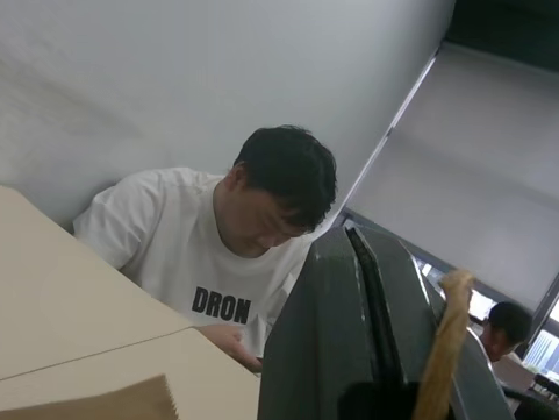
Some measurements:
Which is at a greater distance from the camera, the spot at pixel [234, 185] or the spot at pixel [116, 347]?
spot at pixel [234, 185]
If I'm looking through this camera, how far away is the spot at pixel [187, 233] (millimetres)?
948
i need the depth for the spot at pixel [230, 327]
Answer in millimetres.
849
